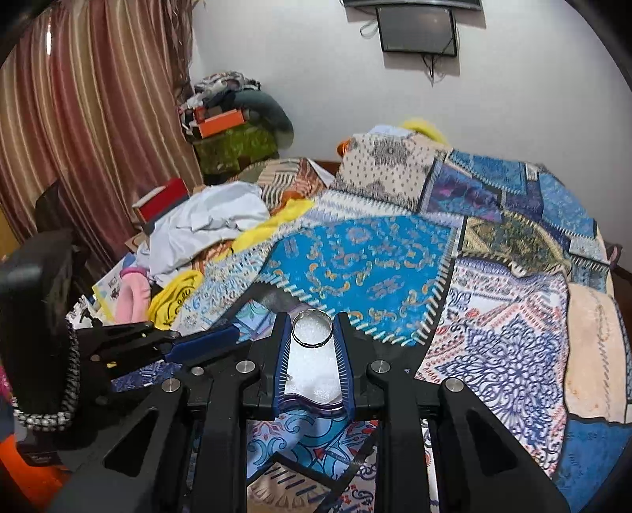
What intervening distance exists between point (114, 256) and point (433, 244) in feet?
5.83

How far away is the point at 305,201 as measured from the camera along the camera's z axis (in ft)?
1.89

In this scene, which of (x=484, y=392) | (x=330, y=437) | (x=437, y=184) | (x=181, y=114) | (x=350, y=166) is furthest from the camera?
(x=181, y=114)

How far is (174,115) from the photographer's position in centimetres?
133.4

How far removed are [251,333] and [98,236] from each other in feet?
5.32

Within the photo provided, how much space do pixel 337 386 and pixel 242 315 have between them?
0.432ft

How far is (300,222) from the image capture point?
509mm

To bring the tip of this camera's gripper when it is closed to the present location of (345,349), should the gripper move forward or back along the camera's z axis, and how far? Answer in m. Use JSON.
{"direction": "back", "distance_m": 0.038}

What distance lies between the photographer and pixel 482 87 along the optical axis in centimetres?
75.5

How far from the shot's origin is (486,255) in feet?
0.87

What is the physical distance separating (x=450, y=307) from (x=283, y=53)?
1715 millimetres

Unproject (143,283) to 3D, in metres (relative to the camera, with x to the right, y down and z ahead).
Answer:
(-0.457, 0.061, 0.568)

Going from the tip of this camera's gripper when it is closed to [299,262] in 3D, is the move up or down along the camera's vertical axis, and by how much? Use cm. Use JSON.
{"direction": "up", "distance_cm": 3.6}

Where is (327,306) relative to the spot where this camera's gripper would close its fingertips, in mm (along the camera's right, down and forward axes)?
(20, 12, 134)

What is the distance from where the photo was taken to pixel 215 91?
1.23 meters

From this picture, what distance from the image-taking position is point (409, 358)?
19.3 cm

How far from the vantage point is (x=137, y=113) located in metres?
1.15

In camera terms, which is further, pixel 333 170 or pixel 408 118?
pixel 408 118

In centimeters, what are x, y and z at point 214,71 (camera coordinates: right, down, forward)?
(-76.9, -156.9, 144.5)

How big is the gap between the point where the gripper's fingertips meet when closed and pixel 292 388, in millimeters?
76

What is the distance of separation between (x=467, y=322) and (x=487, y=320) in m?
0.02

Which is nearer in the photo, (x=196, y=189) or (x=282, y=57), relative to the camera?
(x=196, y=189)

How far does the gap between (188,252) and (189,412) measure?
66.1 cm

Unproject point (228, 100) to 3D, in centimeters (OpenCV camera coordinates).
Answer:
(-49.4, -99.9, 122.0)

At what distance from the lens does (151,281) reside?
59.5 cm

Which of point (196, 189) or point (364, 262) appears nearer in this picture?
point (364, 262)

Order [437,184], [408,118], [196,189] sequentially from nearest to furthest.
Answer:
[437,184]
[196,189]
[408,118]
